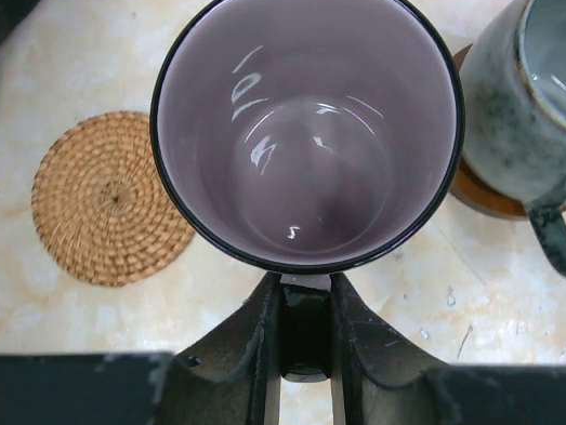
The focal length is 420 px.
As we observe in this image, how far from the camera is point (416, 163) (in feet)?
0.426

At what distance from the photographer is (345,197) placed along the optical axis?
154 mm

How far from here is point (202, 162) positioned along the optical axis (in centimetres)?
13.5

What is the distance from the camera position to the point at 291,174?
158 mm

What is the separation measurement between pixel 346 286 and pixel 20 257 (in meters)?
0.229

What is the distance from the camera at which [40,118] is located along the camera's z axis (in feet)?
0.919

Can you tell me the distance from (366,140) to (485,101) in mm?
61

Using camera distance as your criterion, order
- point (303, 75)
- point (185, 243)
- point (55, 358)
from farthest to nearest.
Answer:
point (185, 243)
point (303, 75)
point (55, 358)

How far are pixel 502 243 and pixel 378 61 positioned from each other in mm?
151

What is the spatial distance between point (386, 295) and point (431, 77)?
0.477 feet

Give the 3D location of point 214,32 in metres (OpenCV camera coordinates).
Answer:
(-0.019, -0.050, 0.121)

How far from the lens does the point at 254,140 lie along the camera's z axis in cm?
15.6

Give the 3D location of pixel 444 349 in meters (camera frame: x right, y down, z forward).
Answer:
(0.089, 0.075, 0.225)

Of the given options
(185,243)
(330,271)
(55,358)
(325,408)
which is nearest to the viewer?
(55,358)

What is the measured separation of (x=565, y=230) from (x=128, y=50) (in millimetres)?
274

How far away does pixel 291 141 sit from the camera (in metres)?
0.157

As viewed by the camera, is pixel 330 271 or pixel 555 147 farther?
pixel 555 147

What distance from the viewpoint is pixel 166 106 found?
4.47 inches

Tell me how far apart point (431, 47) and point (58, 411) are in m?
0.115

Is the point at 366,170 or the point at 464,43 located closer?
the point at 366,170

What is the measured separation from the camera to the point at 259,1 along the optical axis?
12.1cm

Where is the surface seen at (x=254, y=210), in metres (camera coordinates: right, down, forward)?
(-0.010, -0.001, 0.157)

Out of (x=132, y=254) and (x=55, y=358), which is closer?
(x=55, y=358)
